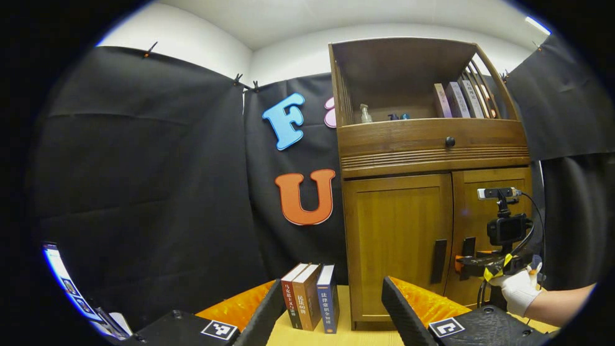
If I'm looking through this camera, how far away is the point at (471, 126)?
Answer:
about 37.2 cm
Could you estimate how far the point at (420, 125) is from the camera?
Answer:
about 42.9 cm
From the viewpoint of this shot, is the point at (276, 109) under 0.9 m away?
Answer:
no
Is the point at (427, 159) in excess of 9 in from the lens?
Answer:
yes
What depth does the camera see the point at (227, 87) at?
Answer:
about 100.3 cm
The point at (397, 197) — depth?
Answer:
about 43.9 cm
